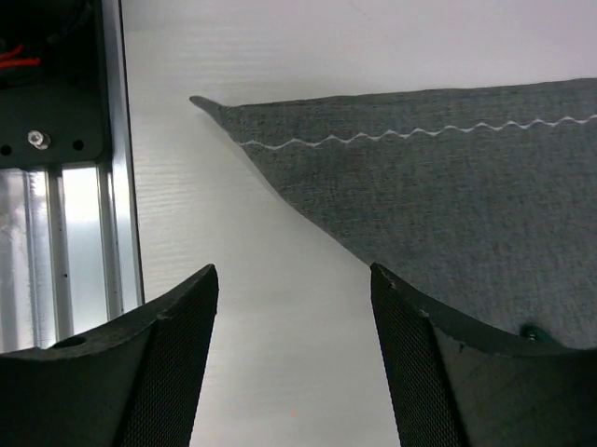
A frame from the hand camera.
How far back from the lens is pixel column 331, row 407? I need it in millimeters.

225

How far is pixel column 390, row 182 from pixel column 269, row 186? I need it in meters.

0.080

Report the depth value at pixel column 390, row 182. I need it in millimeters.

241

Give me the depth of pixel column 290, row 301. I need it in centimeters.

22.8

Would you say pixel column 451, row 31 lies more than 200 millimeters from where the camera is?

Yes

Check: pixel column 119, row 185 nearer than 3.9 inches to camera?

No

